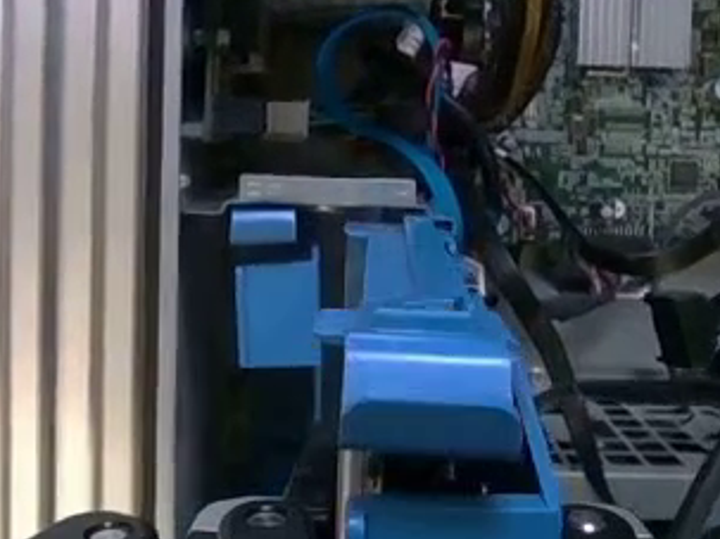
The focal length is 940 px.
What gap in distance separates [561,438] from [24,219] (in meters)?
0.231

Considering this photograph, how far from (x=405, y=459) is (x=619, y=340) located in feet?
0.976

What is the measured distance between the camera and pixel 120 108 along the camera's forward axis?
1.259 ft

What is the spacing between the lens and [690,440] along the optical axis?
0.339 m

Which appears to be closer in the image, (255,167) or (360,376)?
(360,376)

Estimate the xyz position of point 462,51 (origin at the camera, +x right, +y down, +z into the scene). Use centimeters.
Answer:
(3.7, -7.8, 33.1)

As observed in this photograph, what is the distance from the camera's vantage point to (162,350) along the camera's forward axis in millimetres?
224

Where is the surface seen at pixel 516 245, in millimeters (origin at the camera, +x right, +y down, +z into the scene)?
(61, -10, 370)

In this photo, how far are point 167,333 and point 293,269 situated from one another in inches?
1.38

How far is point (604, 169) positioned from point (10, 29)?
0.248 m

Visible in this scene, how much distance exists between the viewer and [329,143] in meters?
0.290

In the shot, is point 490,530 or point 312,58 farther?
point 312,58

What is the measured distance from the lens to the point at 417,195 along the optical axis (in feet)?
0.799

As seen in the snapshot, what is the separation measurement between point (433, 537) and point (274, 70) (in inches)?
8.57

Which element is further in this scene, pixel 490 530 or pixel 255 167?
pixel 255 167

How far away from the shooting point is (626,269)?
1.218 feet

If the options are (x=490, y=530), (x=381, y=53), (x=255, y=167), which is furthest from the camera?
(x=381, y=53)

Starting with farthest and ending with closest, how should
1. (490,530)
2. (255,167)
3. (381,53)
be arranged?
(381,53) → (255,167) → (490,530)

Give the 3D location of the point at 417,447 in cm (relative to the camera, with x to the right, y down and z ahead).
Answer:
(0.6, 2.0, 10.7)

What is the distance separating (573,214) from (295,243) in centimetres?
16.9

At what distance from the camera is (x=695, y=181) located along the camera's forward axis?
0.371 metres

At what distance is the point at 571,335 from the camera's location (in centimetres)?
38.4

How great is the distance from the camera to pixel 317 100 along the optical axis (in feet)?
0.979
